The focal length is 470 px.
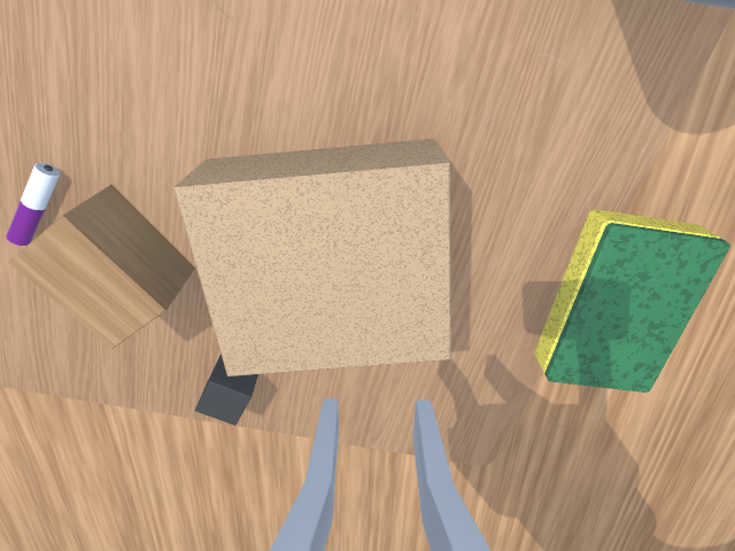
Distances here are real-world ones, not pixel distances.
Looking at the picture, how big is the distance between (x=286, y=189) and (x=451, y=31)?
99mm

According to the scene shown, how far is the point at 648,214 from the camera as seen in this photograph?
0.243 metres

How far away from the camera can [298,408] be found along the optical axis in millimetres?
300

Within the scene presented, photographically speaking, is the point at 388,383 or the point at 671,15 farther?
the point at 388,383

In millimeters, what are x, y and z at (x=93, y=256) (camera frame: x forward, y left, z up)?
(201, 116, 8)

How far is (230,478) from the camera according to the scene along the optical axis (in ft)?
1.088

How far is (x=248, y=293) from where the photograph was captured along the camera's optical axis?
20.8cm

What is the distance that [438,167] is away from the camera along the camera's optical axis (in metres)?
0.183

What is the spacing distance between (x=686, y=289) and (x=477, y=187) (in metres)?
0.114

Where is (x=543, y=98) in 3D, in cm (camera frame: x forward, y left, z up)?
(21.5, -8.0, 8.0)

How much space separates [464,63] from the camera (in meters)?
0.208

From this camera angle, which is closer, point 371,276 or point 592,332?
point 371,276

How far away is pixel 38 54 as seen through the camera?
20.5cm

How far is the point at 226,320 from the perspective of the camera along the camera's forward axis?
0.704 ft

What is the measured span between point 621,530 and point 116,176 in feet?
1.382

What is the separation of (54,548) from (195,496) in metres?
0.132

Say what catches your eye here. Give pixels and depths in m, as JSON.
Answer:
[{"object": "box", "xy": [324, 255], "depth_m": 0.200}, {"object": "sponge", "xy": [626, 300], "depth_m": 0.236}, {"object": "battery", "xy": [32, 203], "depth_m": 0.225}, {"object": "block", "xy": [106, 266], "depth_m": 0.204}]

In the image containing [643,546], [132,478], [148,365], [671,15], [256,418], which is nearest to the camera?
[671,15]
